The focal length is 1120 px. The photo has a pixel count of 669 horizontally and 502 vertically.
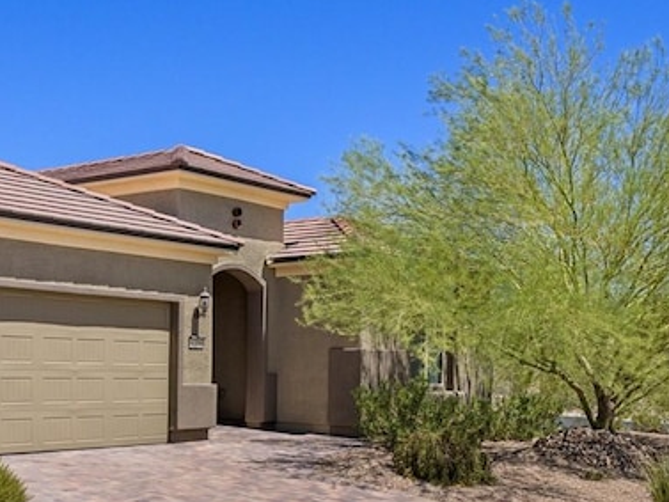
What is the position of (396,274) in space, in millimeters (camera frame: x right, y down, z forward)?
(882, 331, 16152)

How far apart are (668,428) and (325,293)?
6904 millimetres

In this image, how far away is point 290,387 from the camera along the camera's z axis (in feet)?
74.8

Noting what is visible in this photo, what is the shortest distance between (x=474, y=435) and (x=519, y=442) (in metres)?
5.61

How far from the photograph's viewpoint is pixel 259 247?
22610 millimetres

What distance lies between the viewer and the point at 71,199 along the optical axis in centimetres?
1820

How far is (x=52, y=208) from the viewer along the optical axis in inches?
674

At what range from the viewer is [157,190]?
21.3 m

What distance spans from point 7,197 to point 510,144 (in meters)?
7.49

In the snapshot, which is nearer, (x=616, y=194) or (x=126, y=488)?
(x=126, y=488)

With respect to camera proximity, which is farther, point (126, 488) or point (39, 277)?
point (39, 277)

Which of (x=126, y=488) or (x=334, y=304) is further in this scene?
(x=334, y=304)

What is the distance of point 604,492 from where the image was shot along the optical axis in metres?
15.7

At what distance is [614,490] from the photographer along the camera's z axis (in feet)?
52.3

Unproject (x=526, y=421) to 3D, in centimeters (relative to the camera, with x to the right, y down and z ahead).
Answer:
(371, 331, 2208)

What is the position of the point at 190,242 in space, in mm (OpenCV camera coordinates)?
(-2413, -150, 18752)

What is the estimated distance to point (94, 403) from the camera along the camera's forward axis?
17.4m

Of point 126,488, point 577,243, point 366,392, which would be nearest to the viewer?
point 126,488

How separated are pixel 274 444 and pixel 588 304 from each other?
662 cm

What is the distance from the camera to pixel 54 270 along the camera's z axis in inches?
664

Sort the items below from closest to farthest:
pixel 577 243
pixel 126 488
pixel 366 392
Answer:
pixel 126 488
pixel 577 243
pixel 366 392

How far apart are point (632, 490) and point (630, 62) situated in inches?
243

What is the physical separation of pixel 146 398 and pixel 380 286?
4.65 meters
